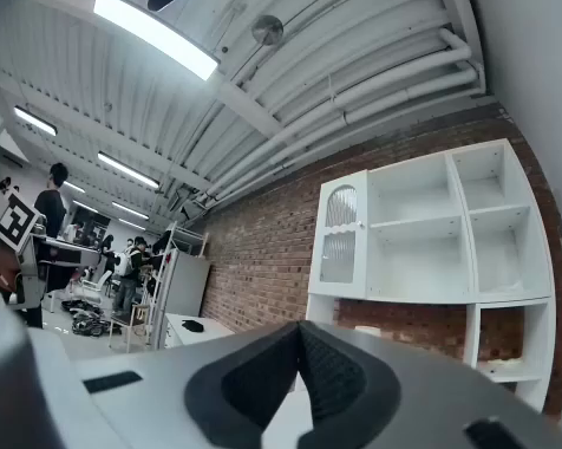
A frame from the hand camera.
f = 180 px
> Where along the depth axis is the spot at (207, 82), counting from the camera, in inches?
54.4 inches.
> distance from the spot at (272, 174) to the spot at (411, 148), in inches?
58.9 inches.
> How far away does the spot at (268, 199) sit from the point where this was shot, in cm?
223.9 centimeters.
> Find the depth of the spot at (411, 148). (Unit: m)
1.071 meters.
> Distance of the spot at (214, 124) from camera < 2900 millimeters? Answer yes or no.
Yes.
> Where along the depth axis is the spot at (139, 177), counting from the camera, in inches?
115.7 inches.
